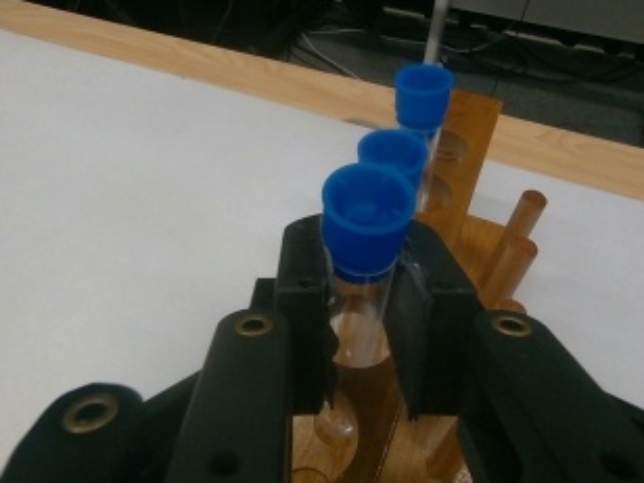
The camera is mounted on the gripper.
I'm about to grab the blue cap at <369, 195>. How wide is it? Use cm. 1.4cm.
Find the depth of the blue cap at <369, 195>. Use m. 0.080m.
